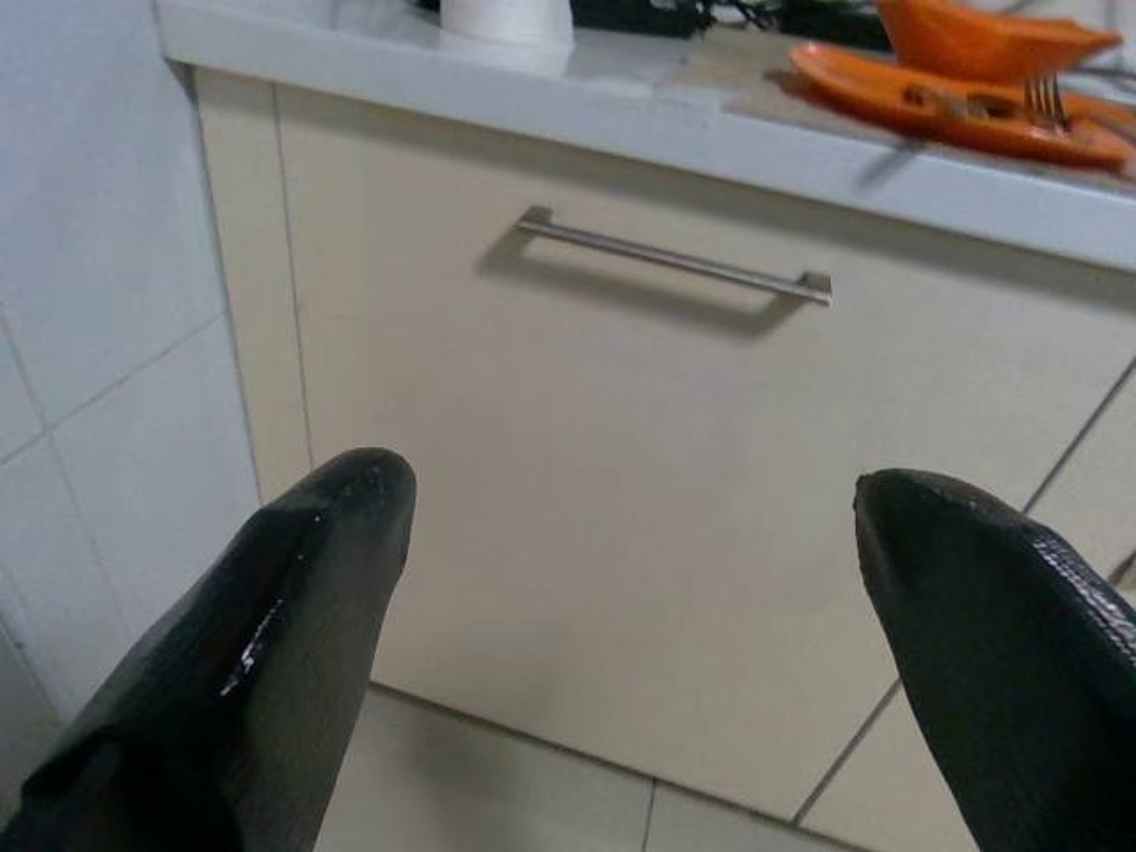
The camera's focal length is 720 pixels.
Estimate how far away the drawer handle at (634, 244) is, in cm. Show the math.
Physical size: about 19.5 cm
Edge pixels: (520, 217), (830, 291)
Apparent size = sqrt((830 - 520)^2 + (291 - 217)^2) = 319 px
Depth = focal length * physical size / apparent size = 720 * 19.5 / 319 = 44.0 cm
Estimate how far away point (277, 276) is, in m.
0.526
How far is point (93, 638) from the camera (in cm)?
52.7
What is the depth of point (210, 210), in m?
0.518
